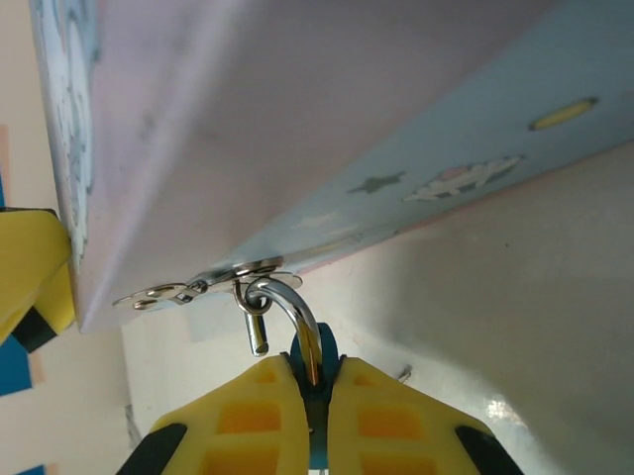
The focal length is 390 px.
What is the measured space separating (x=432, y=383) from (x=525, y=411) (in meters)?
0.03

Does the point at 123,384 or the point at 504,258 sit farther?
the point at 123,384

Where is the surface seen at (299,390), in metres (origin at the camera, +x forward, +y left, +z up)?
(0.075, 0.003, -0.030)

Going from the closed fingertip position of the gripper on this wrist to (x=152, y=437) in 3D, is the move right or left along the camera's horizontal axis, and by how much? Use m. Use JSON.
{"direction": "left", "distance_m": 0.026}

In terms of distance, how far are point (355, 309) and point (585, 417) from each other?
6.6cm

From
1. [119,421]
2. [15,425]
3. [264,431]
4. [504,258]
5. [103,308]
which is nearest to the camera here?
[264,431]

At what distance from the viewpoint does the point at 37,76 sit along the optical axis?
61.3 centimetres

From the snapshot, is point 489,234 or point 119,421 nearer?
point 489,234

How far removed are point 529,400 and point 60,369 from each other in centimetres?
73.4

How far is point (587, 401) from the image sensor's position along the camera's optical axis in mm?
72

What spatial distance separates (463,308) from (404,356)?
0.03 metres

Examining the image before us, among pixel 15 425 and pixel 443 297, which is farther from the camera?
pixel 15 425

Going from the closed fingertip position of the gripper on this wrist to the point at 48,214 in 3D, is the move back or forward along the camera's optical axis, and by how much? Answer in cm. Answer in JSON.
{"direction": "forward", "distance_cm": 2.3}

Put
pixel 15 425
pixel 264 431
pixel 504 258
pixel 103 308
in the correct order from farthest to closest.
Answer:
pixel 15 425
pixel 103 308
pixel 504 258
pixel 264 431

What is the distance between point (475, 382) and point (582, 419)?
0.073 ft

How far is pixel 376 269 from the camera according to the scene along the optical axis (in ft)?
0.38

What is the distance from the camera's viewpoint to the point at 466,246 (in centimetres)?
9.0

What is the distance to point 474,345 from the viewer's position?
9.1 centimetres

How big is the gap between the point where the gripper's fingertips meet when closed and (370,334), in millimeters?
32

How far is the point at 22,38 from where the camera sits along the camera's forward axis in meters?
0.60

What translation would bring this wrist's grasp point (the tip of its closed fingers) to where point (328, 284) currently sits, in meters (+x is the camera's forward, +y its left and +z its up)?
(0.043, -0.003, 0.017)

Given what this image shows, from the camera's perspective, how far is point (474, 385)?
3.63 inches

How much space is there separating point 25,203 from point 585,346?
0.73 m

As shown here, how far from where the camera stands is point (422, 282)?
101mm

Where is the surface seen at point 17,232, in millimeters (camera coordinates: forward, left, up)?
(108, 83, 1)

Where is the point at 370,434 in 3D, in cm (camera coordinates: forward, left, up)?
(6.3, -0.9, -3.2)

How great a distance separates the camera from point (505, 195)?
0.08 meters
